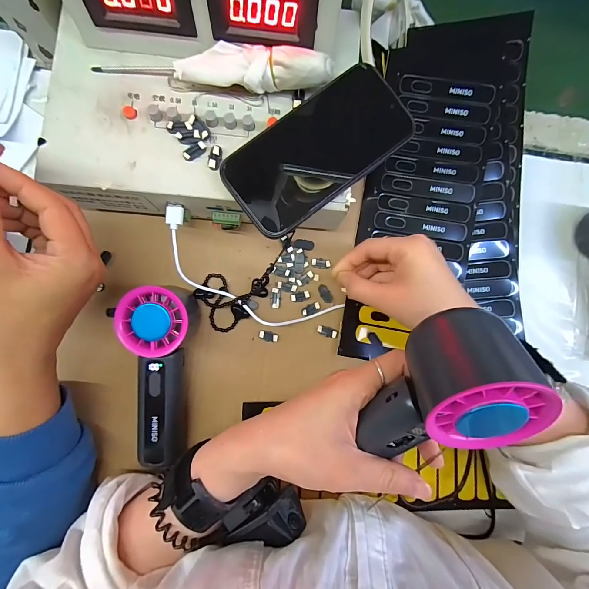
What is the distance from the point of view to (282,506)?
21.9cm

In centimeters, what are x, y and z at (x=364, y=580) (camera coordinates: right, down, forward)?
(4.4, 17.9, 19.3)

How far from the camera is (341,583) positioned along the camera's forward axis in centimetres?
19.0

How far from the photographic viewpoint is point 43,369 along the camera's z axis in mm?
214

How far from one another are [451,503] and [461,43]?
0.466m

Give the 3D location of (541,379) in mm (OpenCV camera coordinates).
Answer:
(109, 38, 138)

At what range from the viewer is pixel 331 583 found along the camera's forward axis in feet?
0.601

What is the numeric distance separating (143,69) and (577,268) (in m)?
0.455

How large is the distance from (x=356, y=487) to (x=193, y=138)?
275mm

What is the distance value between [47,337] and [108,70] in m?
0.218

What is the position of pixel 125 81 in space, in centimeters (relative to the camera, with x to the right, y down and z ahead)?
(-13.8, -17.4, 25.3)

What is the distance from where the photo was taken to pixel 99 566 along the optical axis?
0.208 m

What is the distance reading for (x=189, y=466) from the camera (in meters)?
0.214

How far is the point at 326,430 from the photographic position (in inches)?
7.13

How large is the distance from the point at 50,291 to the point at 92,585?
194 millimetres

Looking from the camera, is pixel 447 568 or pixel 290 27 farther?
pixel 290 27

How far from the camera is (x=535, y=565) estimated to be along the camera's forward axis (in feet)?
0.781

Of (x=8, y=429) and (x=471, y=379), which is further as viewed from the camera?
(x=8, y=429)

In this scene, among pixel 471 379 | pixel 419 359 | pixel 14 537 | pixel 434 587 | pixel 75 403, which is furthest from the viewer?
pixel 75 403

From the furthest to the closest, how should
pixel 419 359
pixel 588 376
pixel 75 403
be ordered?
pixel 588 376 → pixel 75 403 → pixel 419 359

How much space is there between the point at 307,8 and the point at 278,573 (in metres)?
0.370

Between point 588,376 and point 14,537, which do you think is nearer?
point 14,537

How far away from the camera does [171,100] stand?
25.3 cm
